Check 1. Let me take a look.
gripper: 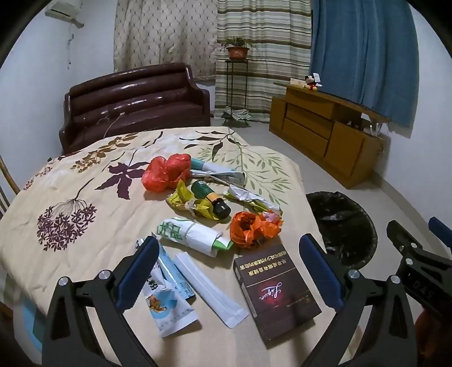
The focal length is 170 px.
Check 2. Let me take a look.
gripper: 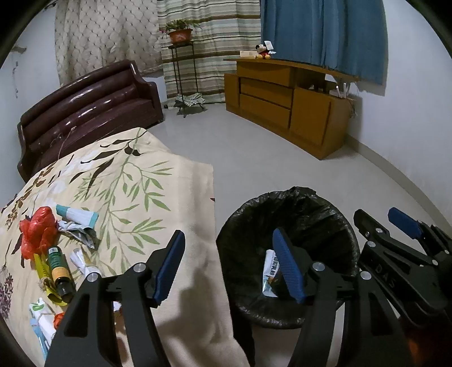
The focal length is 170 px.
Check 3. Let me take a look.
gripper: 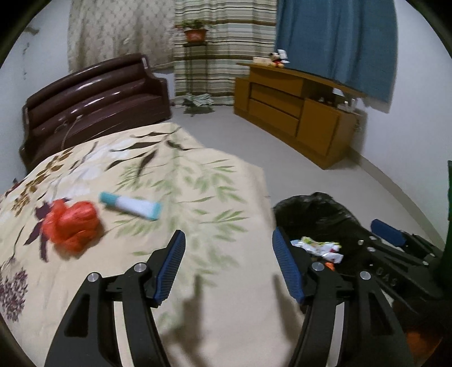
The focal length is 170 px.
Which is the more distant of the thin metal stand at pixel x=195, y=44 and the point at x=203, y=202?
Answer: The thin metal stand at pixel x=195, y=44.
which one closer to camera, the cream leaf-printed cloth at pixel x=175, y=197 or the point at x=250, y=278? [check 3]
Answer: The point at x=250, y=278.
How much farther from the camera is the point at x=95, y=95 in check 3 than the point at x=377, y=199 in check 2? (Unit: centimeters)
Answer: 55.4 centimetres.
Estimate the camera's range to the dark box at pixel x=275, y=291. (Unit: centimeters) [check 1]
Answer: Around 13.0 centimetres.
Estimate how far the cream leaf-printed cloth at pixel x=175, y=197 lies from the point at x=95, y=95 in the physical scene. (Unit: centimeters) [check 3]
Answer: Around 233.8 centimetres.
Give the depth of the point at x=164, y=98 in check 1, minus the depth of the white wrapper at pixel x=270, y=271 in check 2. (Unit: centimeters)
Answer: 168.3 centimetres.
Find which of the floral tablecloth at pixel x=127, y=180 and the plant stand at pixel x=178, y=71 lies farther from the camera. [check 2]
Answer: The plant stand.
